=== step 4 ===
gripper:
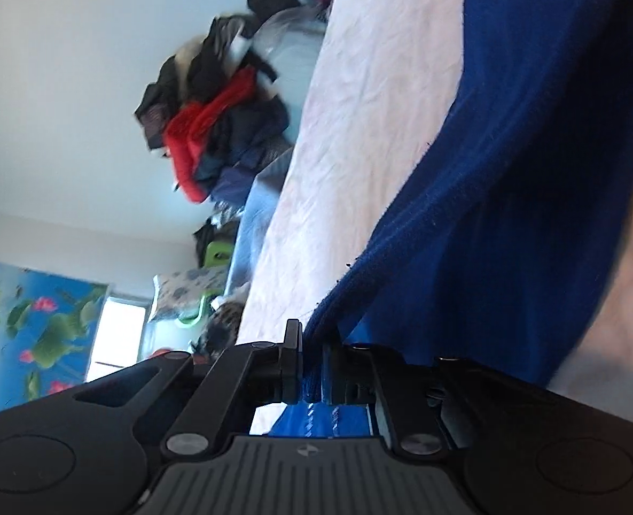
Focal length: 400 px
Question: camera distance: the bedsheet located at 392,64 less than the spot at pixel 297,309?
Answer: yes

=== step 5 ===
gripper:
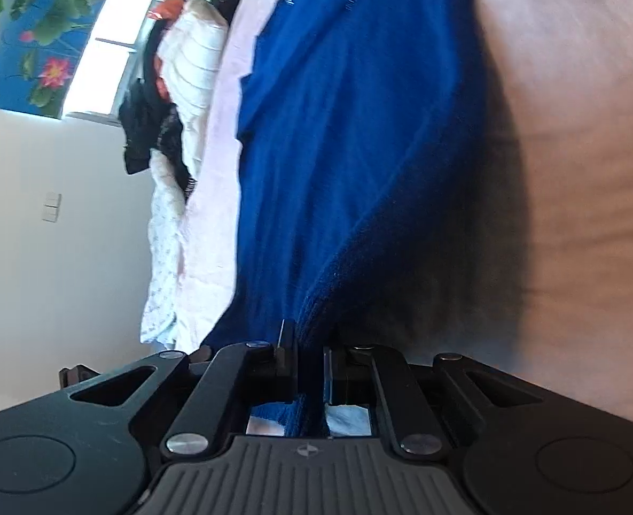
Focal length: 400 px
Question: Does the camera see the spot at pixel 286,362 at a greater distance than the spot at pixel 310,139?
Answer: no

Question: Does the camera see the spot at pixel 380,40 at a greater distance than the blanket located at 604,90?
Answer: yes

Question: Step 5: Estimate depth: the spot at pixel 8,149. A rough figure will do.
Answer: 1807 millimeters

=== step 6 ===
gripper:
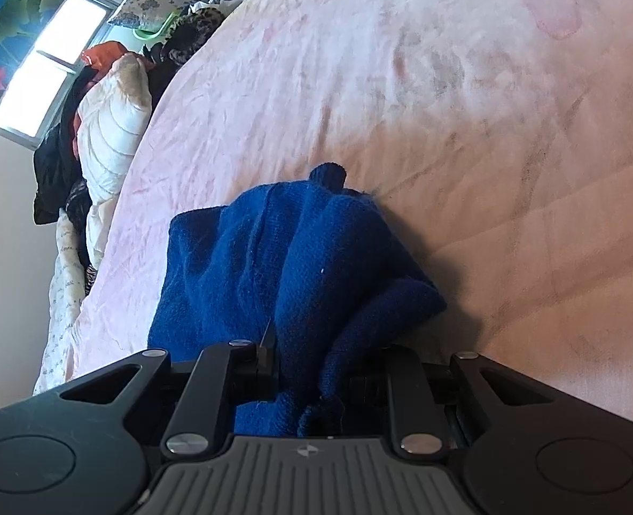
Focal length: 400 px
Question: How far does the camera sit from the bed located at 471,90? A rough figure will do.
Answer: 157 millimeters

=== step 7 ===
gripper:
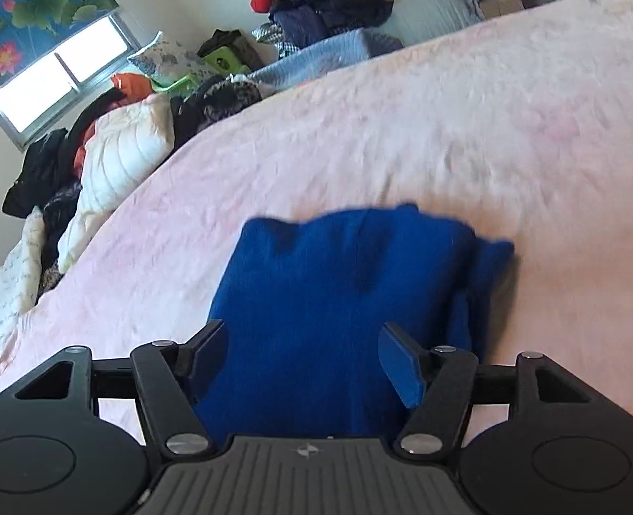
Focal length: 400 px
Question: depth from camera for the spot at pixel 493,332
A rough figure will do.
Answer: 223 millimeters

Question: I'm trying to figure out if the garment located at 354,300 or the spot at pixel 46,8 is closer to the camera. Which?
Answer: the garment located at 354,300

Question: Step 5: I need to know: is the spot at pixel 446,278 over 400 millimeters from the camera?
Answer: no

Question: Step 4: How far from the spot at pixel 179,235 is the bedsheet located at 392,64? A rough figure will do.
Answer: 2971 millimeters

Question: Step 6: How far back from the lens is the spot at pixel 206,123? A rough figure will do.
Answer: 441 millimeters

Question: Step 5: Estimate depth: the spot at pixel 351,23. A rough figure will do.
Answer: 309 millimeters

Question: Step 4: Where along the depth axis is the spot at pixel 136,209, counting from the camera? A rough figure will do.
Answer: 2749 millimeters

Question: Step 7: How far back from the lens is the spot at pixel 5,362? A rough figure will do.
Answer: 654 millimeters

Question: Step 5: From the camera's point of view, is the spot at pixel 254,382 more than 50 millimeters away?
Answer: yes

